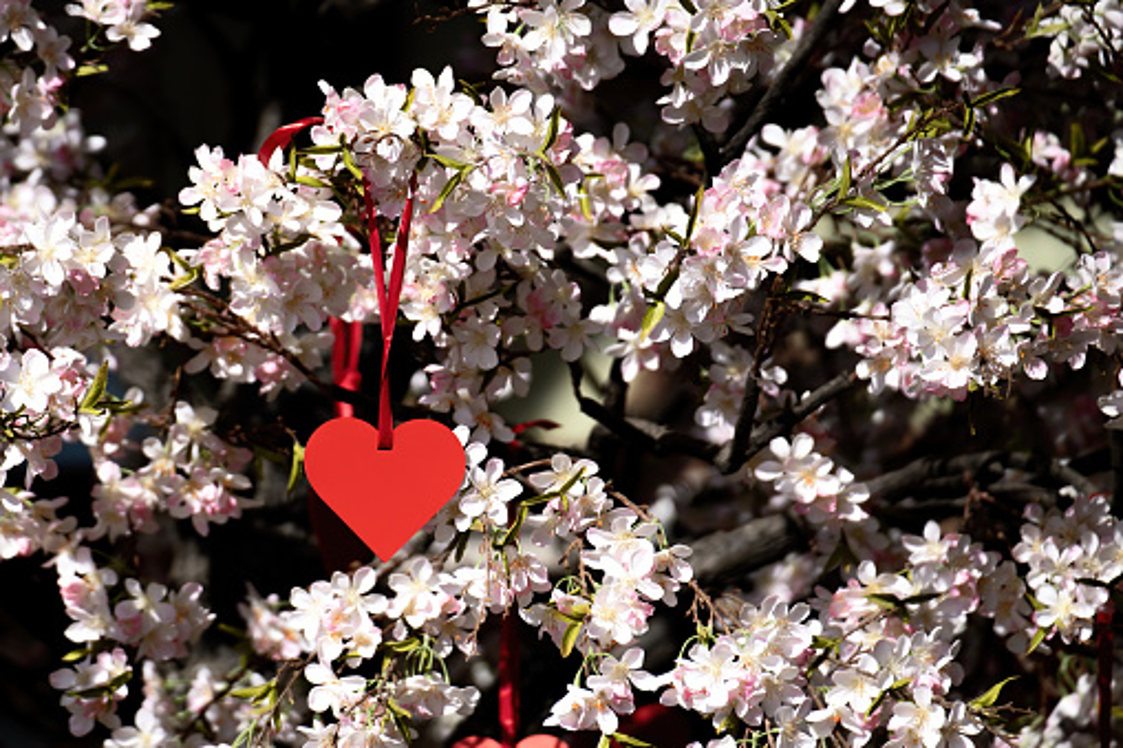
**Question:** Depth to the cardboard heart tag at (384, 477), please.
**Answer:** 88.4 cm

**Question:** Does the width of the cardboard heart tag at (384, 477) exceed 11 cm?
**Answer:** No

